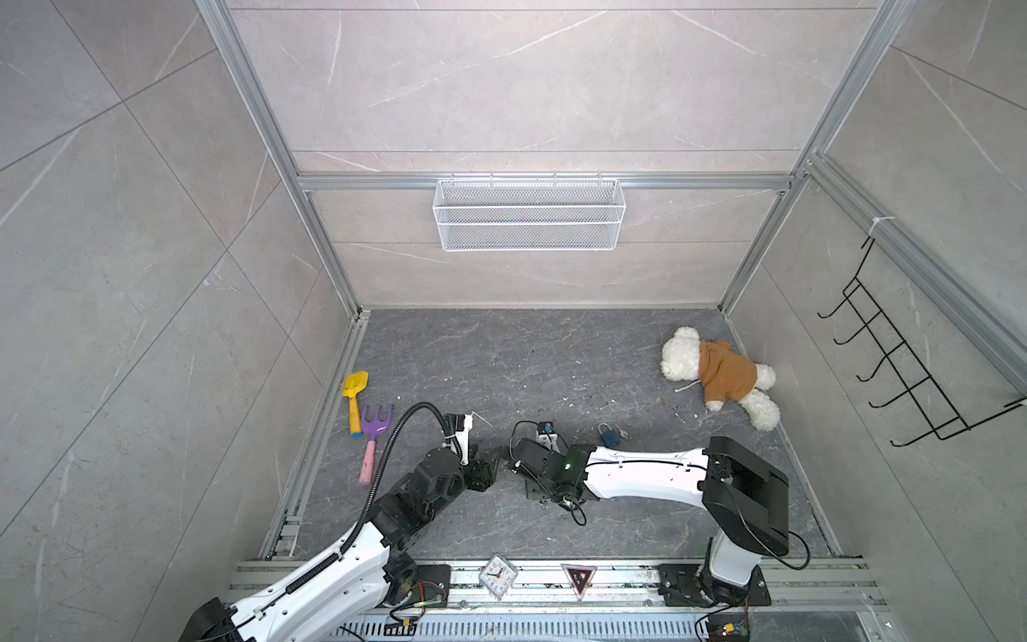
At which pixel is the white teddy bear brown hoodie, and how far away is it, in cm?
(723, 374), 97.8 cm
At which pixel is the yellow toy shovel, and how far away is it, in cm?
(355, 383), 103.3 cm
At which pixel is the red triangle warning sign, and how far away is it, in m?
(579, 576), 0.754 m
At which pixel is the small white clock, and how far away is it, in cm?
(498, 576), 74.7 cm
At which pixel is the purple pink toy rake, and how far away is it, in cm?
(378, 426), 95.7 cm
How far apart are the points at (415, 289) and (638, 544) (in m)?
0.922
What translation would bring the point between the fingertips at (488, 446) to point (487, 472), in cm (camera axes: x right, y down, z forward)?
0.5, 2.4, -8.9
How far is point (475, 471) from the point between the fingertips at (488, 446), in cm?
10.6
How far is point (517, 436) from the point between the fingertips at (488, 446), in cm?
15.6
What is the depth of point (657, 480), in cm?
51.0
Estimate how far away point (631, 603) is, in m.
0.743
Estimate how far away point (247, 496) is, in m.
0.795
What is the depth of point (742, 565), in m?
0.574
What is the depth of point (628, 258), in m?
1.132
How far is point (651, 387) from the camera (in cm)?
104.7
